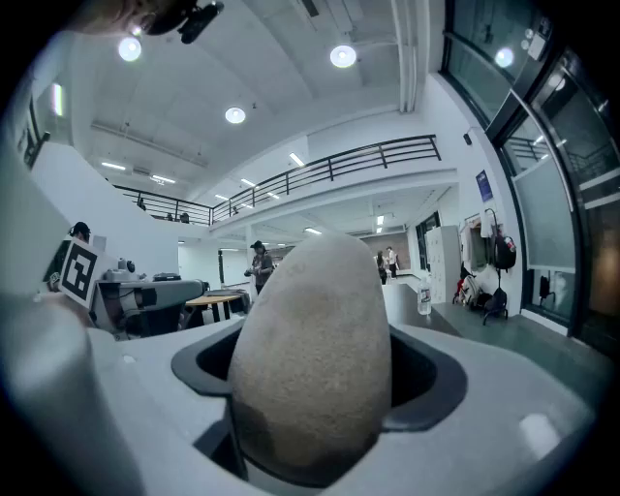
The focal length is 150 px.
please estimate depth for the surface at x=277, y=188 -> 410 centimetres
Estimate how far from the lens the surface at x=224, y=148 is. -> 448 centimetres
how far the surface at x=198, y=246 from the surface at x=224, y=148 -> 422 centimetres
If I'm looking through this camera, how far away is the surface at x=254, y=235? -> 442 centimetres
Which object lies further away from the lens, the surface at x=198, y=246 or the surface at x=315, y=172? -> the surface at x=198, y=246
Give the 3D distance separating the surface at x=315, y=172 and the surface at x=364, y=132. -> 176 centimetres
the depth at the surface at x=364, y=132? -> 316 centimetres
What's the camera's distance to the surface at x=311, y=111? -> 336 centimetres
